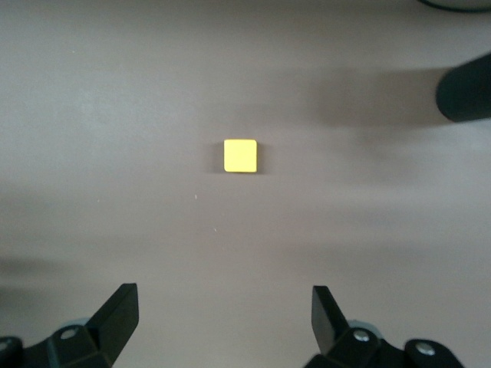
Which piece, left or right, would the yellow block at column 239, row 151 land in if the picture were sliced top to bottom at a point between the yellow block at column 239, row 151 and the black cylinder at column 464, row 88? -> left
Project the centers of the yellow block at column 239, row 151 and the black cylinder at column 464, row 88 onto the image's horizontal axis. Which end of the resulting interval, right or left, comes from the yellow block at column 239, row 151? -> left
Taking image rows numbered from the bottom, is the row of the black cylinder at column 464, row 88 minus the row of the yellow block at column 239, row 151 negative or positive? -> positive
